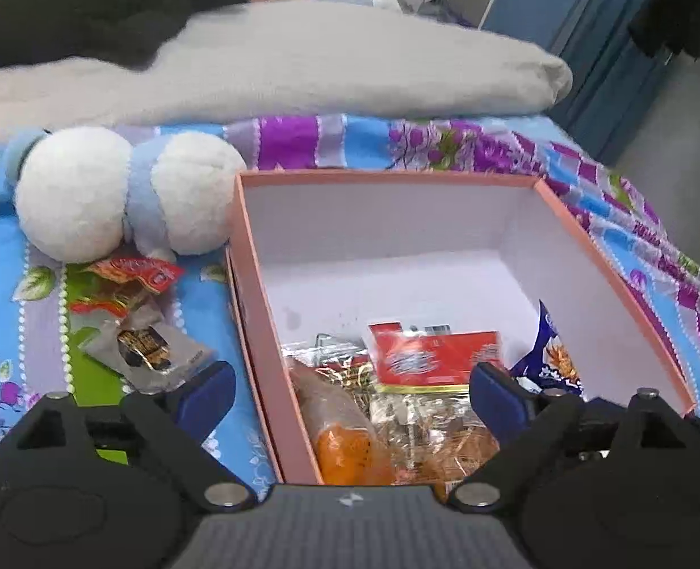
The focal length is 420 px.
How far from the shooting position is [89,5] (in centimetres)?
45.0

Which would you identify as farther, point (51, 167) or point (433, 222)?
point (433, 222)

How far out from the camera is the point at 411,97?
62.4 cm

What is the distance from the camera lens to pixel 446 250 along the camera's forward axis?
484mm

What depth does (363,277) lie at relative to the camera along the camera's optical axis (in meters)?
0.432

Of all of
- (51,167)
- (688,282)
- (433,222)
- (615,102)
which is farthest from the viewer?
(615,102)

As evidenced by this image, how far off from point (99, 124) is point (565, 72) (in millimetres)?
1063

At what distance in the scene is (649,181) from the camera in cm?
189.4

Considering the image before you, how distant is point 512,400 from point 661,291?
66.2cm

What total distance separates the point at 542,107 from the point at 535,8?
88.5 cm

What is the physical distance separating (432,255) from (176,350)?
0.297 m

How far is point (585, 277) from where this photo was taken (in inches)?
15.65

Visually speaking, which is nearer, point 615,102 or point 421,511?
point 421,511

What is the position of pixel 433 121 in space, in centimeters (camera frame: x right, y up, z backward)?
(13.9, 27.0, -66.3)

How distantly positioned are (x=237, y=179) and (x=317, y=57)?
41.2 centimetres

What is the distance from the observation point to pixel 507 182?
0.426 m

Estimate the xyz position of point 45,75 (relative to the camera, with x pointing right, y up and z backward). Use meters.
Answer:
(-0.424, 0.284, -0.422)

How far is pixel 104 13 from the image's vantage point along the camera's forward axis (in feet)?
1.548

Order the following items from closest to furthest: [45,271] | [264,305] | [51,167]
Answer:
[264,305]
[51,167]
[45,271]

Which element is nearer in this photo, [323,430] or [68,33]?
[323,430]

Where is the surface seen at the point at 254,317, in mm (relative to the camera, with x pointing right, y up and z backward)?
(-64, -22, -280)

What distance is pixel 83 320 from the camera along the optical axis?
308mm

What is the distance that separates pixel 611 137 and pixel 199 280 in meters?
2.370
